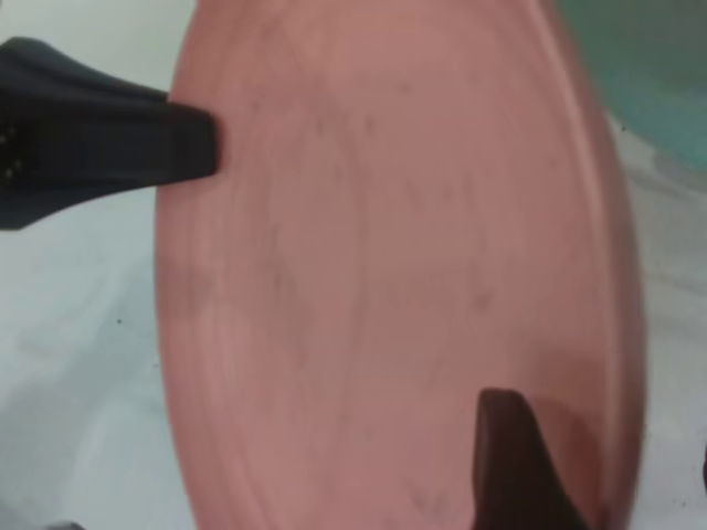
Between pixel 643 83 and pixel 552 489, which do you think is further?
pixel 643 83

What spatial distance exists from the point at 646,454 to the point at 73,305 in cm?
43.1

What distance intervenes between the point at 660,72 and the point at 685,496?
16.0 cm

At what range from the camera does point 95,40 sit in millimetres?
632

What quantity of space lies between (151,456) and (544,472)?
39.0 centimetres

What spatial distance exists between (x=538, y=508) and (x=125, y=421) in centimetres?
42.4

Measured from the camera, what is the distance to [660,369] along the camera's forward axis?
0.278 m

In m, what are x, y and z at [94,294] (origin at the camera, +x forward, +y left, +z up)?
(0.525, 0.197, -0.018)

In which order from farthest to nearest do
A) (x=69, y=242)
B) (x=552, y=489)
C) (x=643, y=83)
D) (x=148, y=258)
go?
(x=69, y=242)
(x=148, y=258)
(x=643, y=83)
(x=552, y=489)

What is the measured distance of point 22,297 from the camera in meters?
0.585

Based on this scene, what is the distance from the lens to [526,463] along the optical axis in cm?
9.7

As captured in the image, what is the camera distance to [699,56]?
0.223 metres

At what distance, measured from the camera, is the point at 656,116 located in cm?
24.5

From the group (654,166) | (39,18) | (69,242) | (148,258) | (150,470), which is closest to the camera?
(654,166)

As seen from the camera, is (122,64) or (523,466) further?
(122,64)

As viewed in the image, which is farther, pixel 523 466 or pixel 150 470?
pixel 150 470

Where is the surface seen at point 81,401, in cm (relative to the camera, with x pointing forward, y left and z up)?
(49.9, 19.6, -9.7)

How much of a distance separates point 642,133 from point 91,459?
0.409 metres

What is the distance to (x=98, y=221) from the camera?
0.547 meters

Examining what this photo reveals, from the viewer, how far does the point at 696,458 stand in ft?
0.860

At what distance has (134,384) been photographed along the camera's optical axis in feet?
1.541

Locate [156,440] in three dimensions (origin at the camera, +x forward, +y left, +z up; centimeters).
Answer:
(44.2, 12.5, -11.1)

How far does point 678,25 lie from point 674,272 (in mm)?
110
